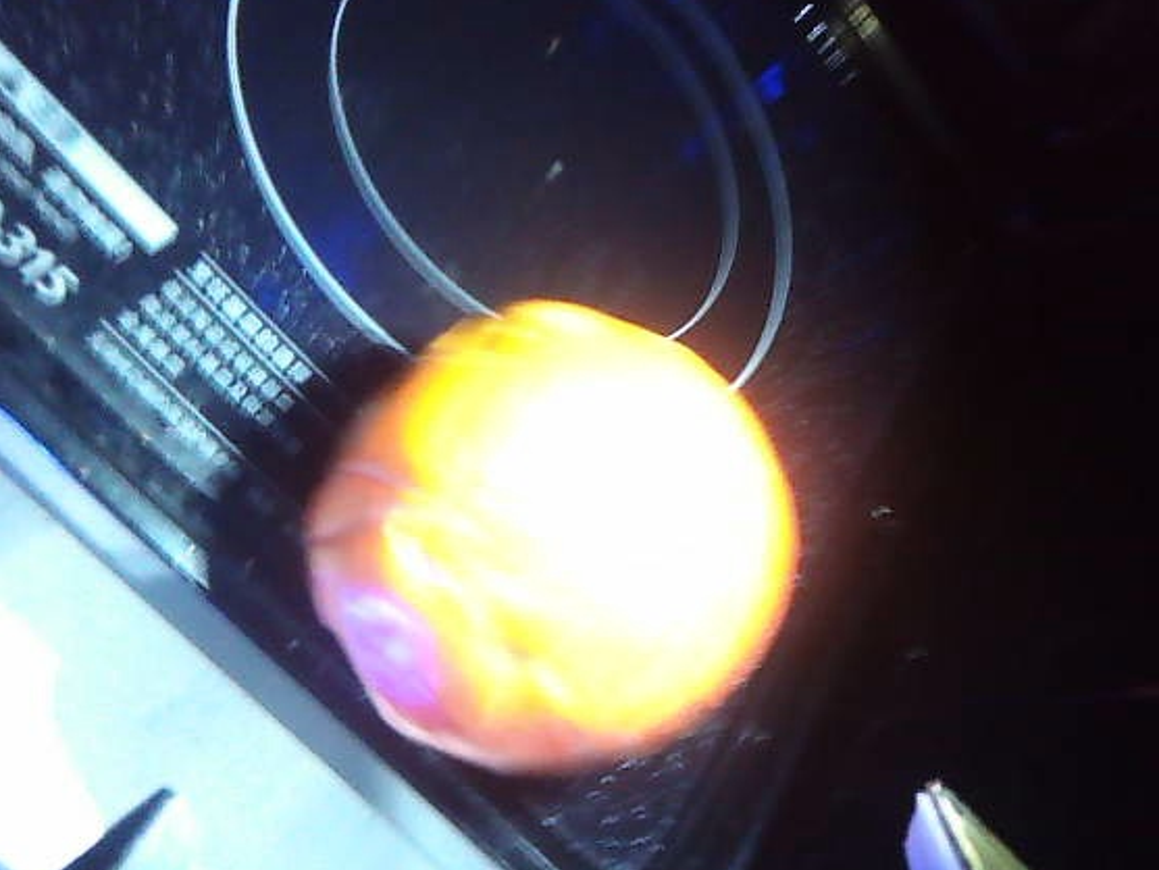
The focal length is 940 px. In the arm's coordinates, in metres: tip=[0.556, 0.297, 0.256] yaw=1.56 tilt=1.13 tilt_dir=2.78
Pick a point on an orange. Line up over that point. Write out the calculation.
Orange: pixel (469, 521)
Where the gripper would land: (264, 838)
Error right in the image ≈ 0.001 m
Error up in the image ≈ 0.039 m
Image right, in the arm's axes = (cos(yaw), sin(yaw)) = (cos(1.56), sin(1.56)) = (0.011, 1.000)
Image up, in the arm's axes = (-sin(yaw), cos(yaw)) = (-1.000, 0.011)
Move = error right × image right + error up × image up = 0.001 × (0.011, 1.000) + 0.039 × (-1.000, 0.011) = (-0.039, 0.001) m
New position = tip + move = (0.556, 0.297) + (-0.039, 0.001) = (0.517, 0.298) m
Distance to move = √((-0.039)² + 0.001²) = 0.039 m
Already lined up (within 0.02 m)? 0.039 ≥ 0.02, so no
